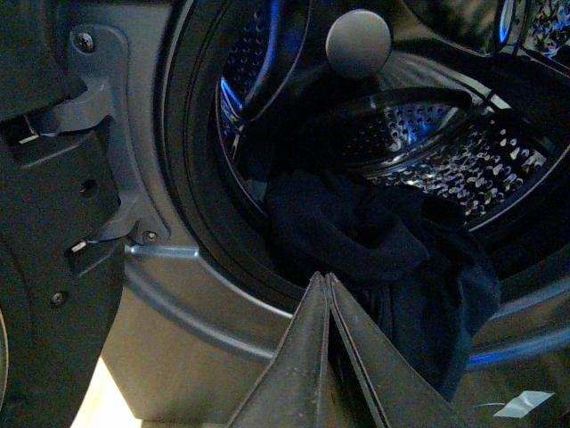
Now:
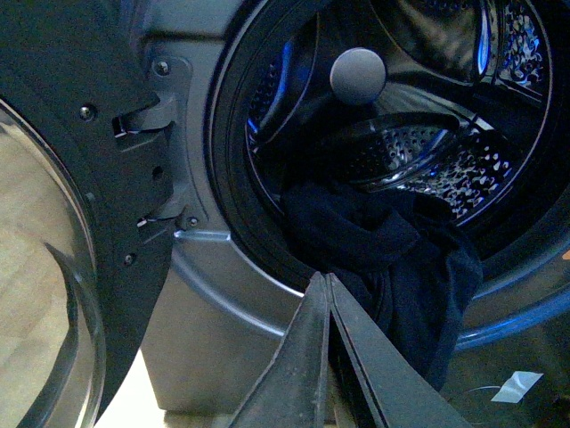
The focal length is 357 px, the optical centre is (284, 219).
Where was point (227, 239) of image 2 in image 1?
[194, 255]
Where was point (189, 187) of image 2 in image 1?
[141, 196]
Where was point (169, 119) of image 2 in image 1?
[101, 115]
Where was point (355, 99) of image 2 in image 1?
[356, 72]
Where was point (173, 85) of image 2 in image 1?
[104, 65]
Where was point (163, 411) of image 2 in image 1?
[139, 420]
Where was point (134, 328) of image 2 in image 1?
[71, 378]
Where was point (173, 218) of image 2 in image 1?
[120, 238]
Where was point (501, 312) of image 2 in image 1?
[517, 333]
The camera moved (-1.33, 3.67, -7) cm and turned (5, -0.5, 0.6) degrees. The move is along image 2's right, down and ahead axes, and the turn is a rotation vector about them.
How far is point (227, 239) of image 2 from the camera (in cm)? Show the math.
Match in image 1: (194, 255)
Lens distortion: small
Without the rotation = (194, 255) rotated by (-5, 0.5, -0.6) degrees = (197, 288)
Shift in y = 288 - 239 = 49 px
Pixels from centre = 288 - 219 = 69 px
Depth = (focal length * move down - pixels from centre * move ahead) / shift = (357 * 3.67 - 69 * (-7)) / 49 = (1310.19 - (-483)) / 49 = 1793.19 / 49 = 36.6 cm
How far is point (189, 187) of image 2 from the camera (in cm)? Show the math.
Match in image 1: (141, 196)
Lens distortion: small
Without the rotation = (141, 196) rotated by (-5, 0.5, -0.6) degrees = (145, 229)
Shift in x = 145 - 189 = -44 px
Pixels from centre = 145 - 284 = -139 px
Depth = (focal length * move right - pixels from centre * move ahead) / shift = (357 * (-1.33) - (-139) * (-7)) / (-44) = (-474.81 - 973) / (-44) = -1447.81 / (-44) = 32.9 cm
